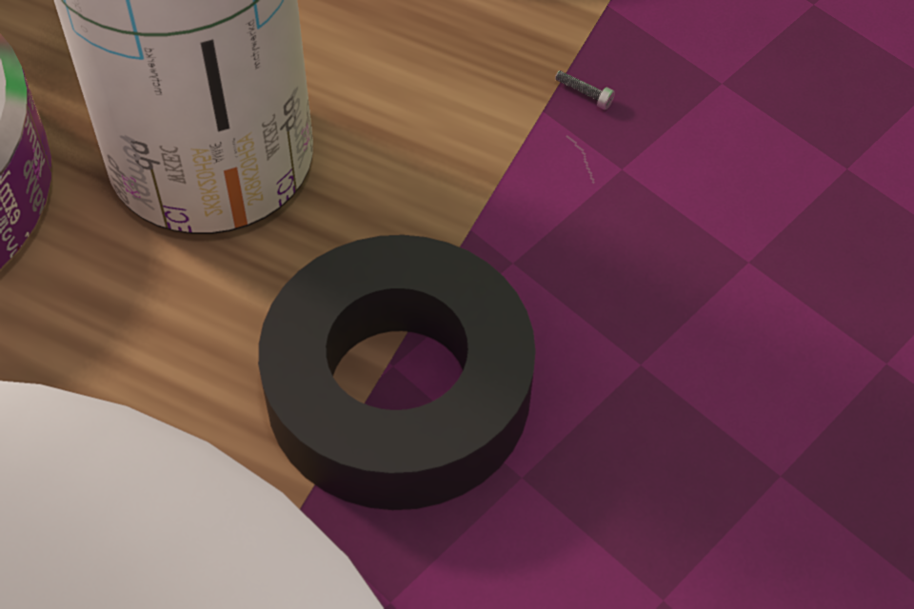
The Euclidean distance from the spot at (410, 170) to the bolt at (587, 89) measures 5 centimetres.
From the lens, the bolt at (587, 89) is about 38 centimetres away.
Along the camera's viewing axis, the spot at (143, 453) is 31 centimetres out.
